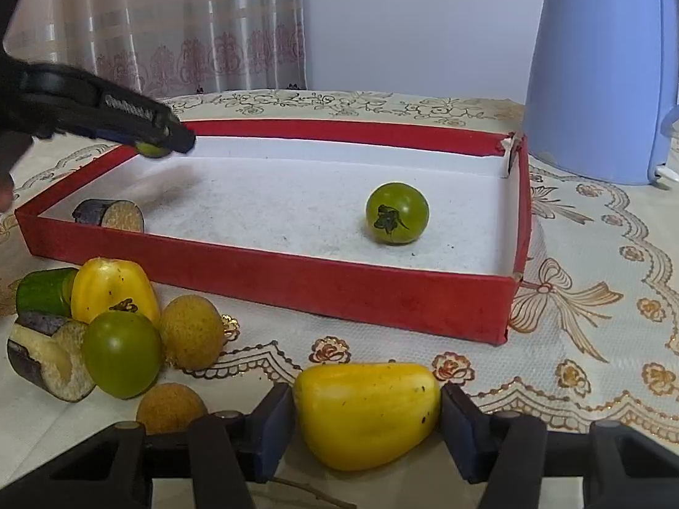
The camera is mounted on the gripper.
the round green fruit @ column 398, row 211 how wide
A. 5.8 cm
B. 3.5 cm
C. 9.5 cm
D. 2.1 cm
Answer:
B
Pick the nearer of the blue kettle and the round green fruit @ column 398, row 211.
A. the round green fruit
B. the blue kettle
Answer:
A
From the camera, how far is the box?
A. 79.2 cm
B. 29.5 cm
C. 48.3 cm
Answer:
B
